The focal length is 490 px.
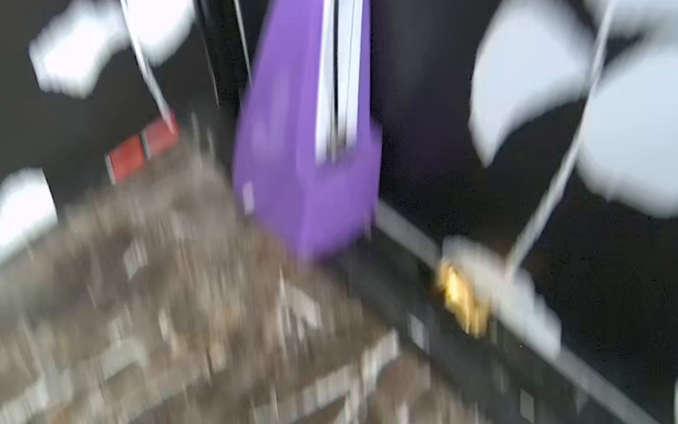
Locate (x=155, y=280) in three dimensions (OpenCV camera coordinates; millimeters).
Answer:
(-152, 52, 380)

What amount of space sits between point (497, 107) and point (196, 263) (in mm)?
235

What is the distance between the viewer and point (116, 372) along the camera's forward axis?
1.089ft

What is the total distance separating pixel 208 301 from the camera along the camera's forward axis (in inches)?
14.53

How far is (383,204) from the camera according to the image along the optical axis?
1.332 ft

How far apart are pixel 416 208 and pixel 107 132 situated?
0.962 feet

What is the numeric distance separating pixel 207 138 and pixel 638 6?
34.0 centimetres

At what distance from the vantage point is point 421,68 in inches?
12.84

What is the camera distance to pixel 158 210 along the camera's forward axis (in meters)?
0.425

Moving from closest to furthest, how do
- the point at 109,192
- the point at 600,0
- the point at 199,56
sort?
the point at 600,0 < the point at 109,192 < the point at 199,56

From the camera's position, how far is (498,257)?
1.158 feet

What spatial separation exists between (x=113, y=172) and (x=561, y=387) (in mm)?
404

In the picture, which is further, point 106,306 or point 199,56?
point 199,56

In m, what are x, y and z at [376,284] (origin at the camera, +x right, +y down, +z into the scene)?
(0.025, 0.053, 0.382)

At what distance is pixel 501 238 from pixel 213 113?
297mm

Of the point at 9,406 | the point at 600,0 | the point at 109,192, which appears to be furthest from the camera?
the point at 109,192

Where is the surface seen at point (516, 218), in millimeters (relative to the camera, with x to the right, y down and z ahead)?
(102, 7, 331)

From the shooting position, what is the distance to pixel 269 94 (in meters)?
0.338

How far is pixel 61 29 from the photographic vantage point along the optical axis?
1.247 ft

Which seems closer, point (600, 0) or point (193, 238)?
point (600, 0)

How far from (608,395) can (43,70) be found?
18.31 inches

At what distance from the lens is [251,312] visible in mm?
364

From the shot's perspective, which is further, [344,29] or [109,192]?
[109,192]
